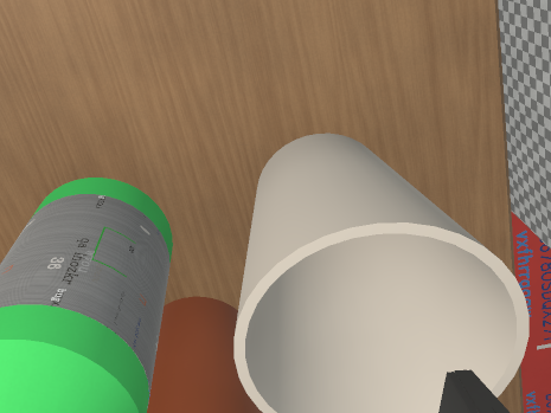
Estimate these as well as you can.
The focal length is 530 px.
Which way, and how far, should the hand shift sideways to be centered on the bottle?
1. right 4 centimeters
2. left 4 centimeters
2
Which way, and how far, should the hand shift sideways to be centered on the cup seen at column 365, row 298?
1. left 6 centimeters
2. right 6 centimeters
2
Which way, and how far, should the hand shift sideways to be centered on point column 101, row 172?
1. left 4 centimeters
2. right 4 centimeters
1
